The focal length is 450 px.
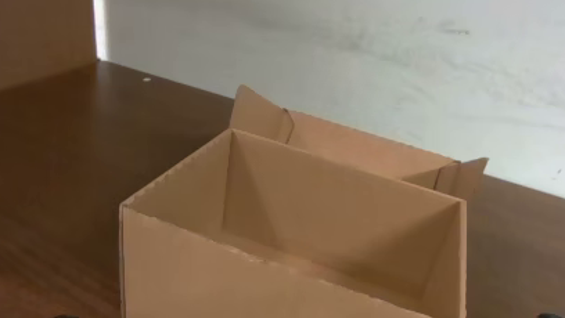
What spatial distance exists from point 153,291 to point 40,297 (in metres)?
0.10

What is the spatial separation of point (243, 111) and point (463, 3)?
1.060 ft

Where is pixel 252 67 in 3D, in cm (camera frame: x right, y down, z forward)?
(-4.2, -13.4, 67.1)

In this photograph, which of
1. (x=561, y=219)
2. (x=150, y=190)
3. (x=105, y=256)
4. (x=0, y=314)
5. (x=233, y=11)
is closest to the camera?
(x=150, y=190)

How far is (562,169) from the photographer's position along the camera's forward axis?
0.55 meters

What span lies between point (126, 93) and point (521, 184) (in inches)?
22.04

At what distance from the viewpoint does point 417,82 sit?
58.6 centimetres

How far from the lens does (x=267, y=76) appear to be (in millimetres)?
668

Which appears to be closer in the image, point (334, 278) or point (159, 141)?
point (334, 278)

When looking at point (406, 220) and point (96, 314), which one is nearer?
point (96, 314)

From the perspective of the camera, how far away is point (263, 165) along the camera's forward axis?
36.4 centimetres

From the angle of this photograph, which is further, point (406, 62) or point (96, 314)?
point (406, 62)

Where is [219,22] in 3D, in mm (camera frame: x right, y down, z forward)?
(-89, -196, 664)

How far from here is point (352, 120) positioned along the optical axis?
2.109ft

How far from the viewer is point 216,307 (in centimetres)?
25.4

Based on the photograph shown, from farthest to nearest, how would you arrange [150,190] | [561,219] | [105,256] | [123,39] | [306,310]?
1. [123,39]
2. [561,219]
3. [105,256]
4. [150,190]
5. [306,310]

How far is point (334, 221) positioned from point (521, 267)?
8.08 inches

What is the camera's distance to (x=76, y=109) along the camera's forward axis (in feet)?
1.92

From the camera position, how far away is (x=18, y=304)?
0.31m

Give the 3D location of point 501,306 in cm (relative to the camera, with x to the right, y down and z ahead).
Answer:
(18.7, 12.6, 36.5)

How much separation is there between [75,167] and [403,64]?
0.41m

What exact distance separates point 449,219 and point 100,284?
260 mm

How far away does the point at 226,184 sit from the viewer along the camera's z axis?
38.3cm
